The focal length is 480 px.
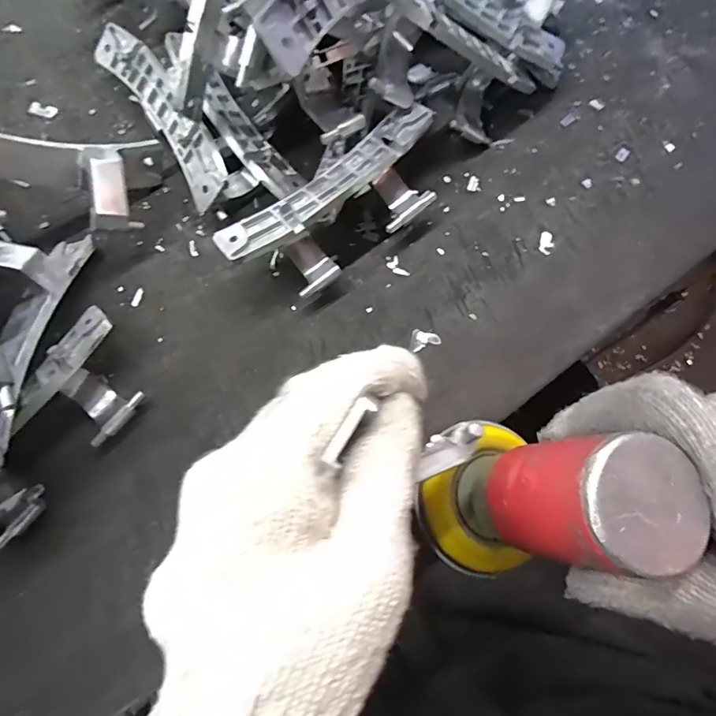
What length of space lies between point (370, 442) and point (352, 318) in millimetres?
168

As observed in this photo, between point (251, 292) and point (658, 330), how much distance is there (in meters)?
1.13

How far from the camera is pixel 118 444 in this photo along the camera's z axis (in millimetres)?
285

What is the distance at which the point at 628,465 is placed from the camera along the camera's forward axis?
140mm

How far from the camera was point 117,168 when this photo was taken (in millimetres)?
288

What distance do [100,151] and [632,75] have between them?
0.39 m

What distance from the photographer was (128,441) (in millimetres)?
287

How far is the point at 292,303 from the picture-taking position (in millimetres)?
315

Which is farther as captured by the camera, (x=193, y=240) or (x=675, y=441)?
(x=193, y=240)

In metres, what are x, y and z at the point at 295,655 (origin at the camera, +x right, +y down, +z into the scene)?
(-0.016, 0.076, 0.121)

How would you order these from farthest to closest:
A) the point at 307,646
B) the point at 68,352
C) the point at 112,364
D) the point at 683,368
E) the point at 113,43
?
1. the point at 683,368
2. the point at 113,43
3. the point at 112,364
4. the point at 68,352
5. the point at 307,646

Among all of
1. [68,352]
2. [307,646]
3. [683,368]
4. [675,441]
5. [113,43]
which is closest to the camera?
[307,646]

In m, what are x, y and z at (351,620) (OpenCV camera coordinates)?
(-0.002, 0.069, 0.125)

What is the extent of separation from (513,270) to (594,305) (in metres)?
0.06

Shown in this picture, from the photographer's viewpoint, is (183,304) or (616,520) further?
(183,304)

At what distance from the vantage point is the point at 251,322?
310 millimetres

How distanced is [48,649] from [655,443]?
1.042 ft

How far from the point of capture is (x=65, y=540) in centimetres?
27.4

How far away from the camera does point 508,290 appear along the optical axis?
321 millimetres

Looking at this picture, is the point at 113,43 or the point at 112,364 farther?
the point at 113,43

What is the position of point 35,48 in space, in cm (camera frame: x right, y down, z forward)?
(-24.5, -23.5, 36.2)

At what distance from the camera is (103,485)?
11.07 inches

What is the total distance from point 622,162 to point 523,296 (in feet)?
0.44
